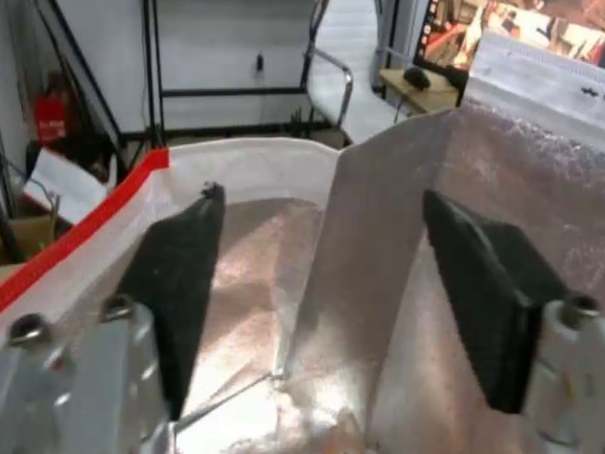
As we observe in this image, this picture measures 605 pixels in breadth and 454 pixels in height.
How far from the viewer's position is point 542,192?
0.235 metres

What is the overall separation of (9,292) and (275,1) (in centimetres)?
283.6

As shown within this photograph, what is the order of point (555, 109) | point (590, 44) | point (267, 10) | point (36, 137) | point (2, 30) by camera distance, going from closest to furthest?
point (555, 109), point (590, 44), point (2, 30), point (36, 137), point (267, 10)

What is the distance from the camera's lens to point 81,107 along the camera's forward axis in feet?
7.479

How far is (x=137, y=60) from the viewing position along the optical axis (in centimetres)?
250.3

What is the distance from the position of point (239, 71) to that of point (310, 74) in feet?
2.803

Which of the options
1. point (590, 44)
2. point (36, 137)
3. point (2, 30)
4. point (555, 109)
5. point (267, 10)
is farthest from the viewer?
point (267, 10)

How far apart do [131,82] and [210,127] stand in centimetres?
54.7

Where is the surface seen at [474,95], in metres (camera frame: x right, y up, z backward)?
(0.102, 0.059, -0.240)

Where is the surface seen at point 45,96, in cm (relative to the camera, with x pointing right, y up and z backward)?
(-139.3, 53.1, -214.9)

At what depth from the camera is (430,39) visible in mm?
1106

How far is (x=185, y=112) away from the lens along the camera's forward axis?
2.720 metres

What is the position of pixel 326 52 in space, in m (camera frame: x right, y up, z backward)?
(0.126, 0.708, -2.168)

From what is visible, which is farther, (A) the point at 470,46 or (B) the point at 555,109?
(A) the point at 470,46

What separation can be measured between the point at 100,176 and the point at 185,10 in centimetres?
103.8

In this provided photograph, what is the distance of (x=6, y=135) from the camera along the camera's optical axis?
1609 mm

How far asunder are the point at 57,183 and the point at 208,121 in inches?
52.29

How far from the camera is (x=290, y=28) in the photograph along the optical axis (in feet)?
9.305

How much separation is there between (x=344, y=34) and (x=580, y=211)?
2142mm

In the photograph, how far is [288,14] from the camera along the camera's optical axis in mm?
2793

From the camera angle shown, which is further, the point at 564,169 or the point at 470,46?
the point at 470,46

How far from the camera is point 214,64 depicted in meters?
2.724
